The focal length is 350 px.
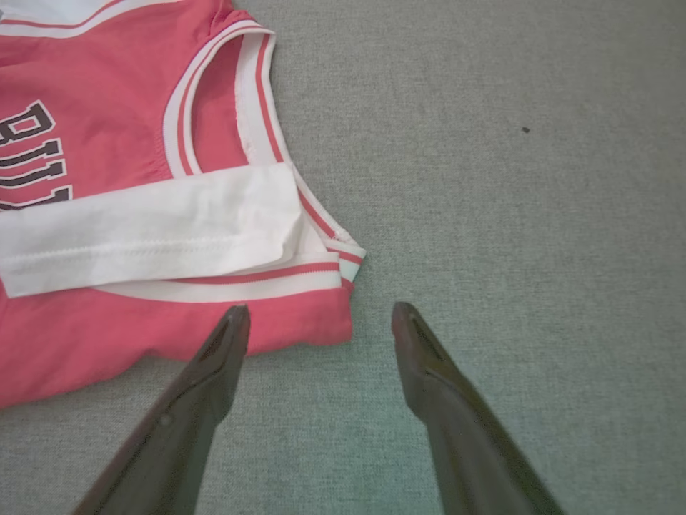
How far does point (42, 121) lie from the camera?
0.633 feet

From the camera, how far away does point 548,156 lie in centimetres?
19.8

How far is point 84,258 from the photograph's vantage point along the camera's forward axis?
145mm

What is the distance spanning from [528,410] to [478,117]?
15.2 centimetres

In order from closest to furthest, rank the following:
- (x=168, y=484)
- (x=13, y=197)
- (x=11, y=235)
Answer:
(x=168, y=484) < (x=11, y=235) < (x=13, y=197)

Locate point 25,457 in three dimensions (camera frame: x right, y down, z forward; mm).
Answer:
(-147, 92, 140)

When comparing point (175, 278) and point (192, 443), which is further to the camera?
point (175, 278)

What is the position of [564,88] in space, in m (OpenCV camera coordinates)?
(0.127, -0.097, 0.217)

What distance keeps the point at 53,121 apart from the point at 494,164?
0.808ft

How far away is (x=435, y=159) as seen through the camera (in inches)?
7.64

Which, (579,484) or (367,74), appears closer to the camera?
(579,484)

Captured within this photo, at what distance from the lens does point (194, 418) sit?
0.068m

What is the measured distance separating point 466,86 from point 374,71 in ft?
0.175

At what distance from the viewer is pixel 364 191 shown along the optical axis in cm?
18.6

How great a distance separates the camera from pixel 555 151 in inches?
7.86

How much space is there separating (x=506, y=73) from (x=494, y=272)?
0.410ft

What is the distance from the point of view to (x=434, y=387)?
0.076 metres

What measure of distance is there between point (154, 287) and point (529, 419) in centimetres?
17.4

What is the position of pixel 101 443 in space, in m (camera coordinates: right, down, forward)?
(-0.109, 0.084, 0.143)

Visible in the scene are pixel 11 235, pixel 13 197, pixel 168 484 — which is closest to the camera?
pixel 168 484

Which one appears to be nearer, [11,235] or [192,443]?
[192,443]

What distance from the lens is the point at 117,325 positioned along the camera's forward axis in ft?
0.468

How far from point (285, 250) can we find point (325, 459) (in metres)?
0.091
